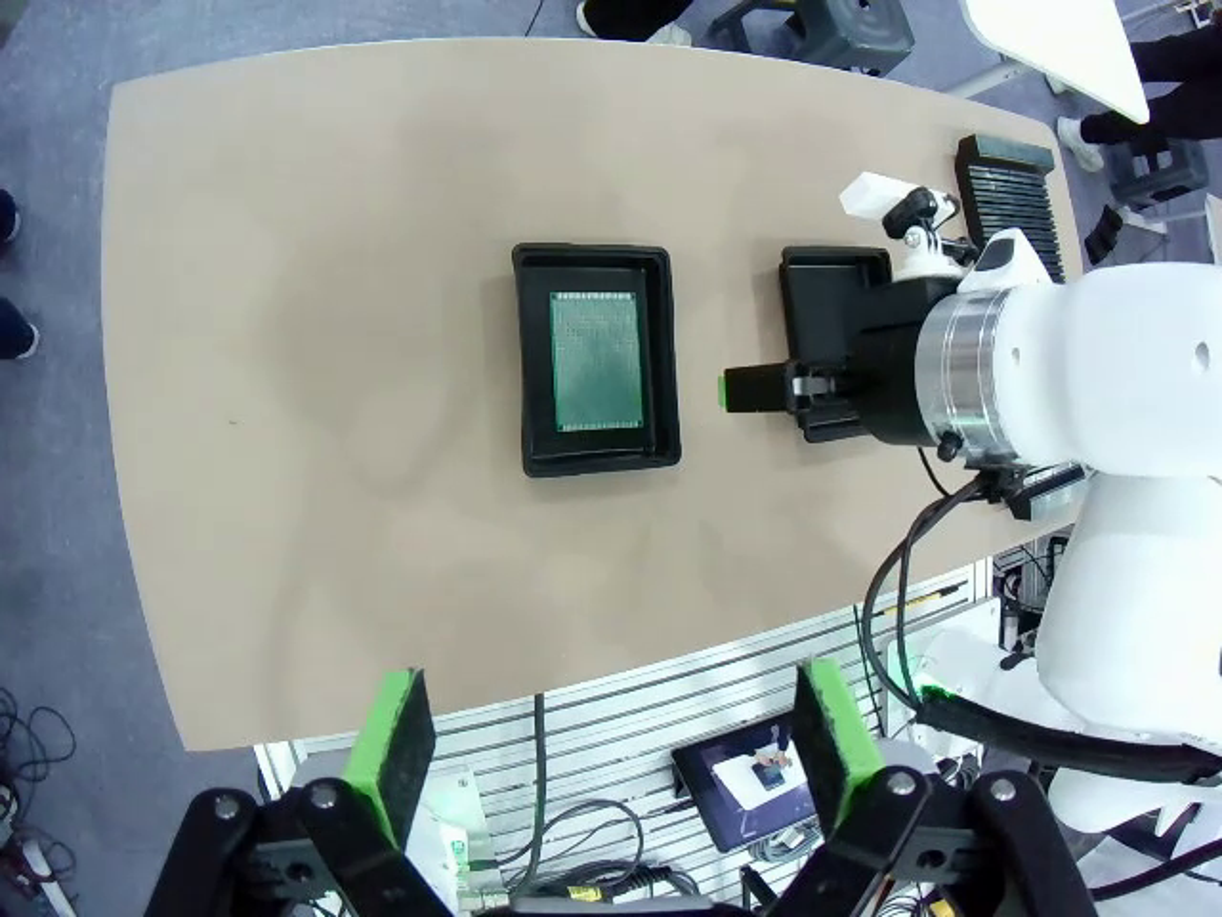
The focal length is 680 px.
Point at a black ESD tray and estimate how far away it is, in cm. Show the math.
Pixel: (548, 268)
Edges: (592, 244), (602, 471)
Size in pixels = √((602 − 592)² + (471 − 244)²) = 227 px
Physical size ≈ 19.1 cm
Depth = focal length × physical size / size in pixels = 680 × 19.1 / 227 = 57.2 cm
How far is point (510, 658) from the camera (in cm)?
58.2
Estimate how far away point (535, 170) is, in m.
0.56
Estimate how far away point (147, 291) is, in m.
0.46
